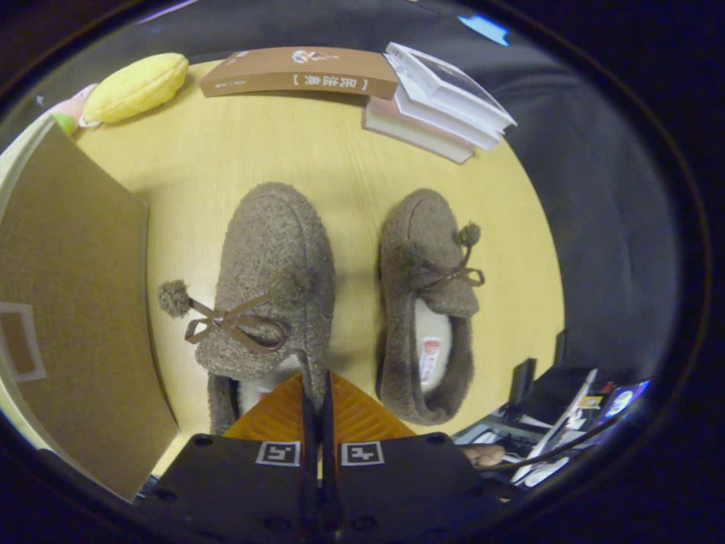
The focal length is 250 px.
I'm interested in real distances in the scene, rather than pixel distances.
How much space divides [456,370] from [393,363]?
0.063 metres

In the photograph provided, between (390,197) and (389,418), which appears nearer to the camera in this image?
(389,418)

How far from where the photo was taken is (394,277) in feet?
0.622

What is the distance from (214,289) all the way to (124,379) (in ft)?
0.389

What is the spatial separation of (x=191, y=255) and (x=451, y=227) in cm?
23.2

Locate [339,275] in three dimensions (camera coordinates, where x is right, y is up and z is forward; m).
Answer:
(-0.021, -0.004, 0.227)

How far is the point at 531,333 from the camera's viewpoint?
0.323 meters

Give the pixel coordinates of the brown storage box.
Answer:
(75, 302)

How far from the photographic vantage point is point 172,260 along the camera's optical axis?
172 mm

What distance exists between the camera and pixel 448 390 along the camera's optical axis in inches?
7.00

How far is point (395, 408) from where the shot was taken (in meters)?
0.163

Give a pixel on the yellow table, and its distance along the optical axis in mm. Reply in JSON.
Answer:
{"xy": [255, 151], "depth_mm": 225}

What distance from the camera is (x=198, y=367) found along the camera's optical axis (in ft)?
0.532

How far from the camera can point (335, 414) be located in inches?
3.58

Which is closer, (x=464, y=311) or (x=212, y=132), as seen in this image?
(x=464, y=311)

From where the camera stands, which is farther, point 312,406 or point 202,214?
point 202,214

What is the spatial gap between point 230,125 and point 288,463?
0.353 meters

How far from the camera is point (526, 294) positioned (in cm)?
33.0

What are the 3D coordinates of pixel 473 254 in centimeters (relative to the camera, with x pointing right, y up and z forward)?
(14.4, 2.7, 29.7)
